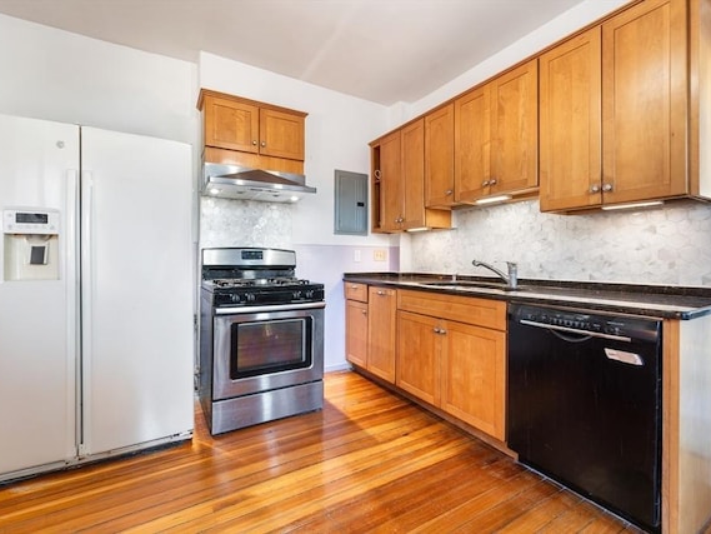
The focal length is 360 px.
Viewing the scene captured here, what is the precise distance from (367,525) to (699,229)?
2.10 m

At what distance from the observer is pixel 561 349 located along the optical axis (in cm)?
169

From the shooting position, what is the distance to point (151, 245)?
199 cm

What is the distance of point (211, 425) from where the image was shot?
7.28ft

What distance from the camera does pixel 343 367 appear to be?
3529mm

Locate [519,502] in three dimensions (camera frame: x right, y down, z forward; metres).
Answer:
(0.74, 1.07, 1.65)

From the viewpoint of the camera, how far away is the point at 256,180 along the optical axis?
2593mm

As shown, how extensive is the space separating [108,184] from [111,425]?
1.31 meters

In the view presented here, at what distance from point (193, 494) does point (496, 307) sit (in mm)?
1796

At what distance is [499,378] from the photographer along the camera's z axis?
1.99 m

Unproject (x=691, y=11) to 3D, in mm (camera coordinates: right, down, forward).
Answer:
(1454, -1105, 1603)

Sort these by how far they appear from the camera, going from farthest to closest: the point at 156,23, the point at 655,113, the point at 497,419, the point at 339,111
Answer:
the point at 339,111 → the point at 156,23 → the point at 497,419 → the point at 655,113

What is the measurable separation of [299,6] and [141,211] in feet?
5.35

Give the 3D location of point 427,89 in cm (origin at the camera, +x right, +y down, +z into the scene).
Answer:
(69, -171, 347)

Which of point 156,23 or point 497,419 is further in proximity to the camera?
point 156,23

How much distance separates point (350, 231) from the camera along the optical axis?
3586mm

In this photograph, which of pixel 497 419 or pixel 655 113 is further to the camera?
pixel 497 419

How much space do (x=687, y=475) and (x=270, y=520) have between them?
64.9 inches

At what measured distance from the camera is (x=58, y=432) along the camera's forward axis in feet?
5.82

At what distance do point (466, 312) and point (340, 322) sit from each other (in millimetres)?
1593

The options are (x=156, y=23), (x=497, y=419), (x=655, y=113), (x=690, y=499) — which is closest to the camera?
(x=690, y=499)

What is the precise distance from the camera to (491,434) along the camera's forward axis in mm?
2033
